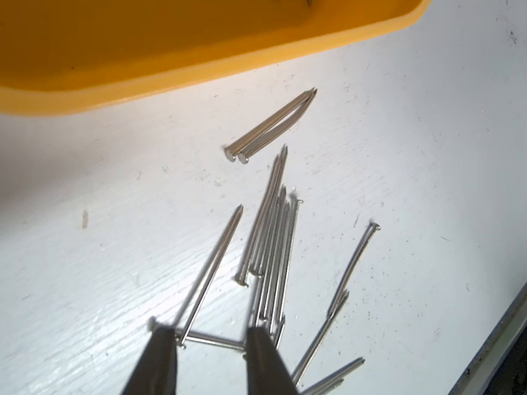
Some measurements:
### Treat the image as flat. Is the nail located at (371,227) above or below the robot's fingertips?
Above.

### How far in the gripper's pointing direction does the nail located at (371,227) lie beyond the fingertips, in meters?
0.140 m.

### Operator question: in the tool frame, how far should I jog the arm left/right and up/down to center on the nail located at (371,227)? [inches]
Right: 4.7 in and down: 3.0 in.

